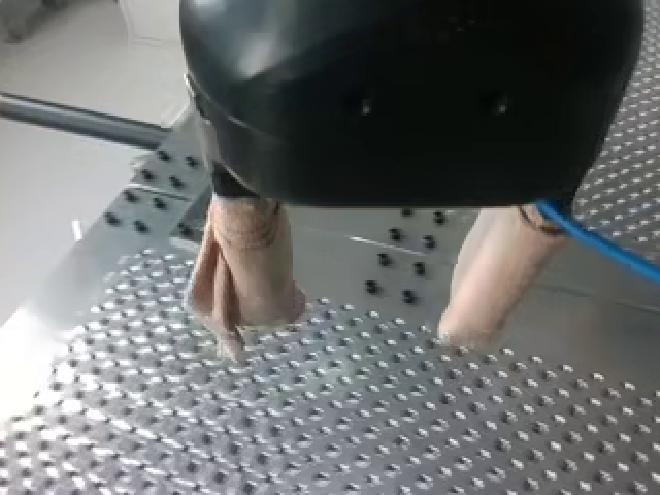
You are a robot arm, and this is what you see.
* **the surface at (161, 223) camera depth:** 21.8 inches
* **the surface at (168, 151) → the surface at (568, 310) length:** 15.6 inches
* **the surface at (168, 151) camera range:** 24.4 inches
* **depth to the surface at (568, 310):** 18.1 inches
